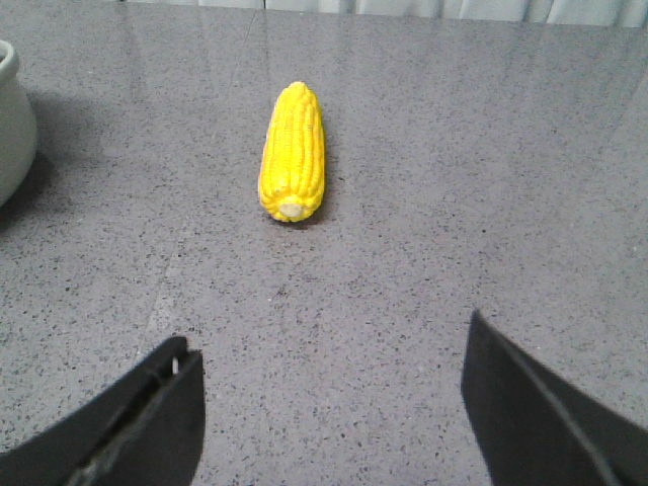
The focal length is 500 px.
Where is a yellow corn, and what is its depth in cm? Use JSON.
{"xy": [291, 177], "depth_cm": 37.1}
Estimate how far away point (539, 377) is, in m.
0.088
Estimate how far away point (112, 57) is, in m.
0.581
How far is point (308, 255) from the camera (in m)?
0.373
